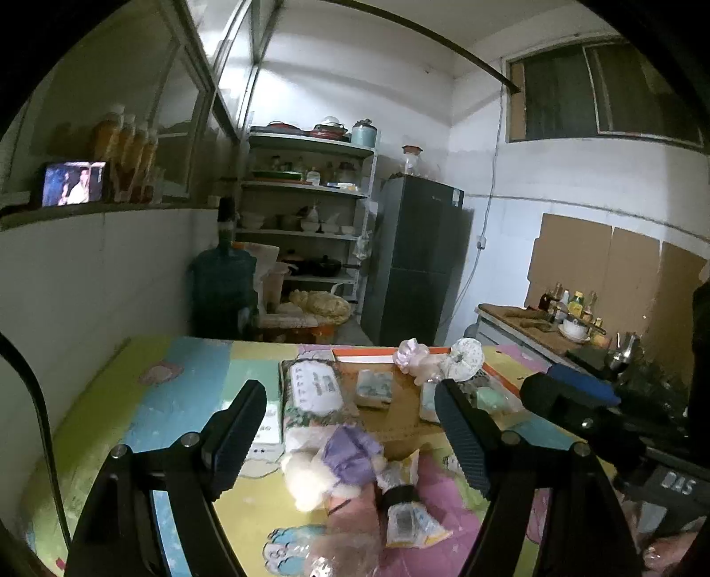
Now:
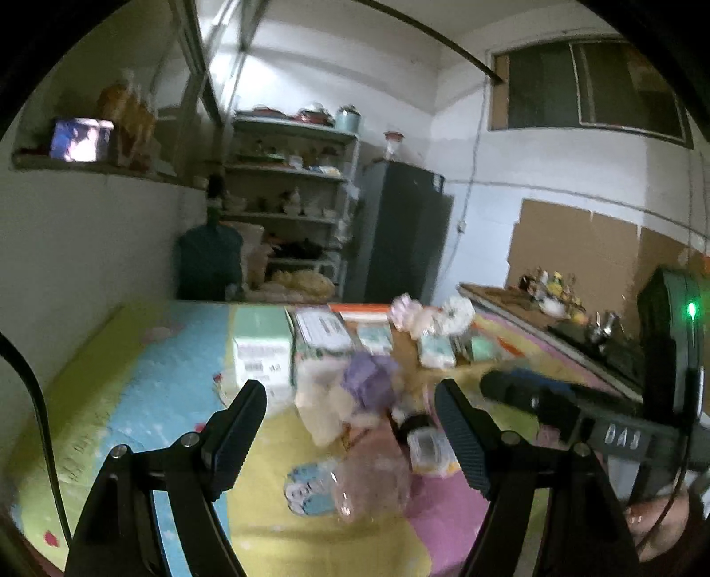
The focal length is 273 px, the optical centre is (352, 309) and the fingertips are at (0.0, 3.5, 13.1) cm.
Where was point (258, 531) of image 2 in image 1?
out of view
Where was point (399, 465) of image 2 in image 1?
[371, 542]
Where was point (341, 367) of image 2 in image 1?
[324, 439]
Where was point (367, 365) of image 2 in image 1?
[347, 445]
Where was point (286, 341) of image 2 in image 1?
[275, 403]
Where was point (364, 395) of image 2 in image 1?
[344, 472]
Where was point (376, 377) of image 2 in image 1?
[357, 457]
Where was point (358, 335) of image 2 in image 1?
[356, 387]
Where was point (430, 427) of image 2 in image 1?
[411, 502]
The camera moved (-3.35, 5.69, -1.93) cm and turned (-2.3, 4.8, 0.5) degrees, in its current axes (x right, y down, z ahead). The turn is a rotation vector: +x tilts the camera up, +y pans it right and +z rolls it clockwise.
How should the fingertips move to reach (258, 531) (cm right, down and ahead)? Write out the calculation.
Same point in image 1: out of view, so can't triangulate
Depth ≈ 13.3 cm
Right of the camera ≈ -6.5 cm
Down from the camera ≈ 15.3 cm
From the fingertips = (right, down, depth) - fingertips = (-6.5, 15.3, 13.3) - (0.0, 3.5, 13.1) = (-6.5, 11.8, 0.2) cm
Between the fingers? no
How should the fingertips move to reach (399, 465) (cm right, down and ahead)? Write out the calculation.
Same point in image 1: (371, 542)
Lens distortion: too large to triangulate
Depth ≈ 18.5 cm
Right of the camera ≈ 3.6 cm
Down from the camera ≈ 12.1 cm
From the fingertips = (right, down, depth) - fingertips = (3.6, 12.1, 18.5) - (0.0, 3.5, 13.1) = (3.6, 8.6, 5.4) cm
Between the fingers? no
